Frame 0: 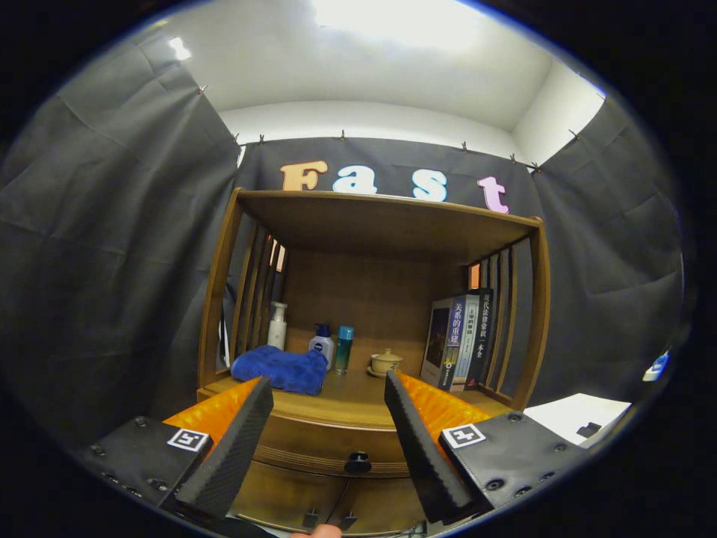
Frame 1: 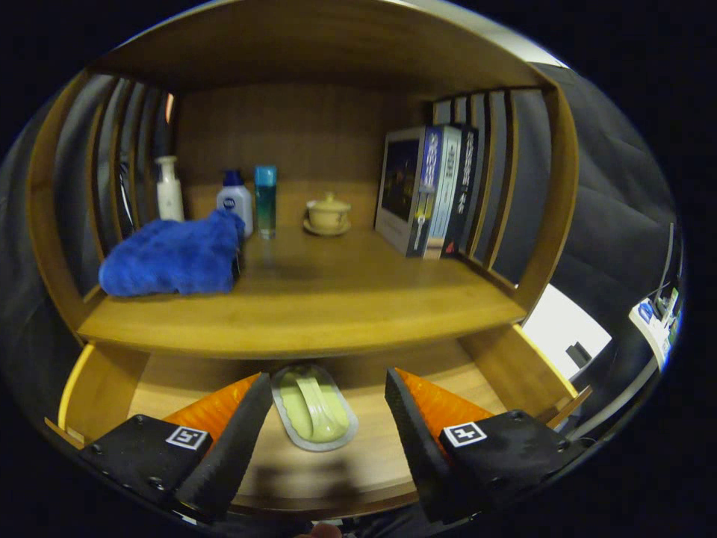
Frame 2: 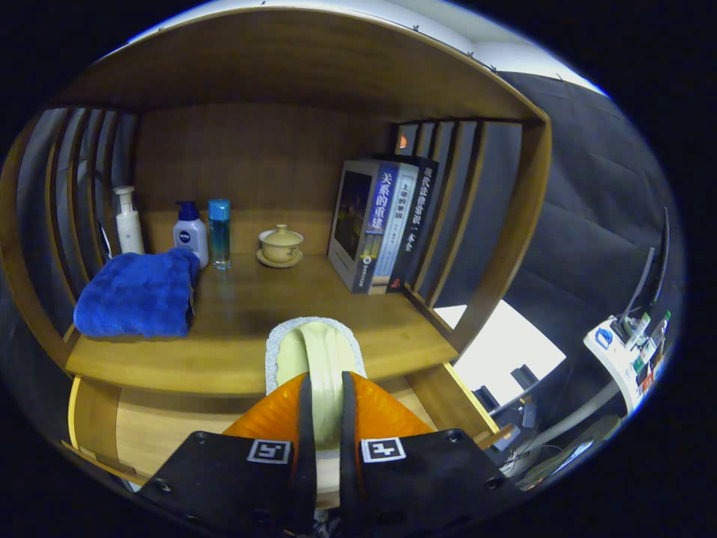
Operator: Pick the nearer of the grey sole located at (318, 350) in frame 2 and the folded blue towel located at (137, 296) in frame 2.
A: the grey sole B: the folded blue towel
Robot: A
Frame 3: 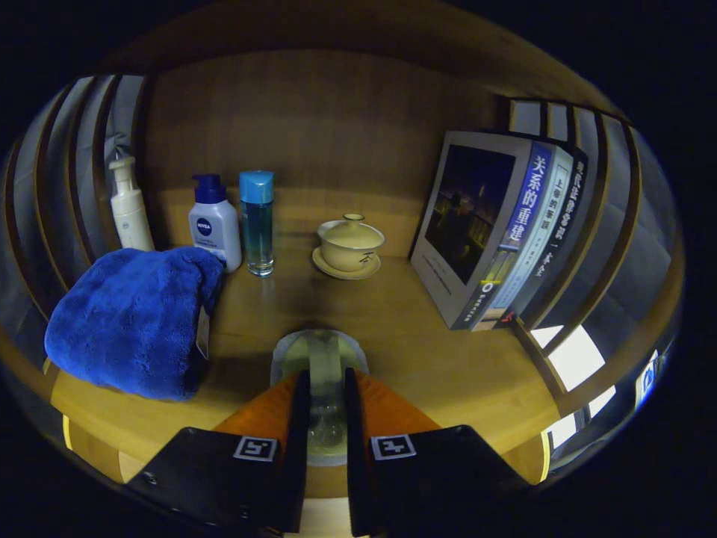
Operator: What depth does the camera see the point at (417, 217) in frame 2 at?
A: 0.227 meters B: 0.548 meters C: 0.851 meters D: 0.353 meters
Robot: D
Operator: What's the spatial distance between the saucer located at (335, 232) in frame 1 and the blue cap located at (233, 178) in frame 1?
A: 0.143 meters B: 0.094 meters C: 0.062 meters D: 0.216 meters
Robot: D
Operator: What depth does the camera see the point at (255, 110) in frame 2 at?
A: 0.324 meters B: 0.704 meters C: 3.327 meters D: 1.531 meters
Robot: A
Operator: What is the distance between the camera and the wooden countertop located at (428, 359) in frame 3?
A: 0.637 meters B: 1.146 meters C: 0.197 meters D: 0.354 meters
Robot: C
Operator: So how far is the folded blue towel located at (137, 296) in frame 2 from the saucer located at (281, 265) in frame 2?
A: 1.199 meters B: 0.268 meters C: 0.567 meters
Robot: B
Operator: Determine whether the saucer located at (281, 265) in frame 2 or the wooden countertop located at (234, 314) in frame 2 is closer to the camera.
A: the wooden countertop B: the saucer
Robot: A
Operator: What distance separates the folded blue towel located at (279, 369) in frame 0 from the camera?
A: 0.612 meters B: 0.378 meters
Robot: B
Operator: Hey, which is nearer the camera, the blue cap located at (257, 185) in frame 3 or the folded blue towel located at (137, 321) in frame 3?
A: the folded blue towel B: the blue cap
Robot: A
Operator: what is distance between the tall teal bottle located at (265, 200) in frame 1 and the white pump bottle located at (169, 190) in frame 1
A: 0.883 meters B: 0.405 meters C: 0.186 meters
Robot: C
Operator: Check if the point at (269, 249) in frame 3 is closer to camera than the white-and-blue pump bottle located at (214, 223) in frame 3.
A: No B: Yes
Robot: A
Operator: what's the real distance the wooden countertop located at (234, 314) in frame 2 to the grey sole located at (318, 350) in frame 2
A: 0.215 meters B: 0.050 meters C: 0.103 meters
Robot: A
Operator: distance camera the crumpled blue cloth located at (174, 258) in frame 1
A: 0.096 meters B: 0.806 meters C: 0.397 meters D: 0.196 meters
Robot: D
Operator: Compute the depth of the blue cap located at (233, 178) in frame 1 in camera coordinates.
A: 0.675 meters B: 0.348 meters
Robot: B
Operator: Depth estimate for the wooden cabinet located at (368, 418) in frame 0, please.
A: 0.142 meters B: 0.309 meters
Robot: B
